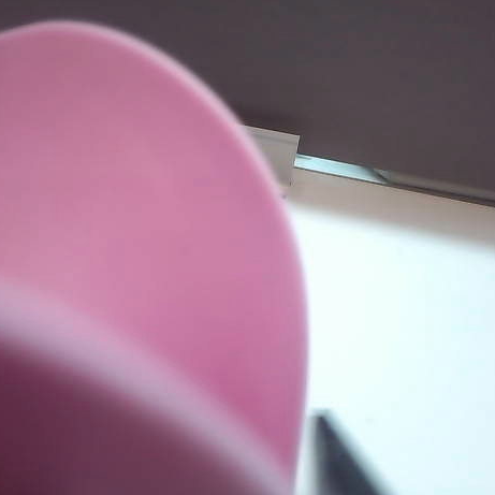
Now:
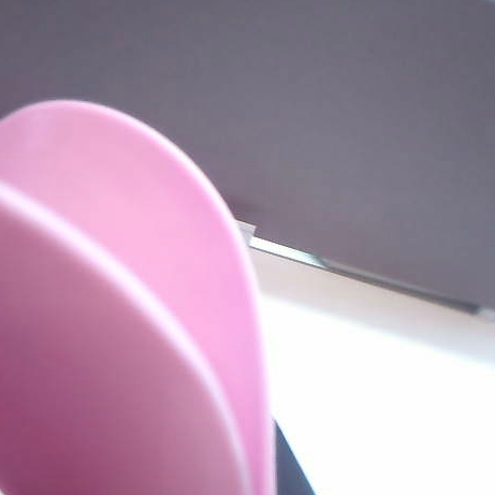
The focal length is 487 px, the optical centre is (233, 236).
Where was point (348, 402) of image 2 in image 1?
[412, 292]
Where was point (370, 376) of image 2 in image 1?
[441, 271]
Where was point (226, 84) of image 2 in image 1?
out of view
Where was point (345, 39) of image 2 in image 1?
out of view
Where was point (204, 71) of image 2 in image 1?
out of view
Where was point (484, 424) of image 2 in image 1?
out of view
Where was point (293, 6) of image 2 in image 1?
out of view
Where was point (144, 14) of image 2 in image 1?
out of view
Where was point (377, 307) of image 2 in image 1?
[452, 213]
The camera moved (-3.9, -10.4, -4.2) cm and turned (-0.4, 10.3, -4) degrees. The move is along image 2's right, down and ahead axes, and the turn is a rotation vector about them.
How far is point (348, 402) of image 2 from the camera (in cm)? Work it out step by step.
In image 1: (412, 292)
Lens distortion: small
With the camera's turn undone = (412, 292) rotated by (0.4, -10.3, 4) degrees = (314, 295)
Shift in y = 295 - 402 = -107 px
Pixels from centre = 295 - 236 = 59 px
Depth = (focal length * move down - pixels from centre * move ahead) / shift = (487 * (-10.4) - 59 * (-4.2)) / (-107) = (-5064.8 - (-247.8)) / (-107) = -4817 / (-107) = 45.0 cm
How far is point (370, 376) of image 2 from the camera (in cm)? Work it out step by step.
In image 1: (441, 271)
Lens distortion: small
With the camera's turn undone = (441, 271) rotated by (0.4, -10.3, 4) degrees = (341, 276)
Shift in y = 276 - 376 = -100 px
Pixels from centre = 276 - 236 = 40 px
Depth = (focal length * move down - pixels from centre * move ahead) / shift = (487 * (-10.4) - 40 * (-4.2)) / (-100) = (-5064.8 - (-168)) / (-100) = -4896.8 / (-100) = 49.0 cm
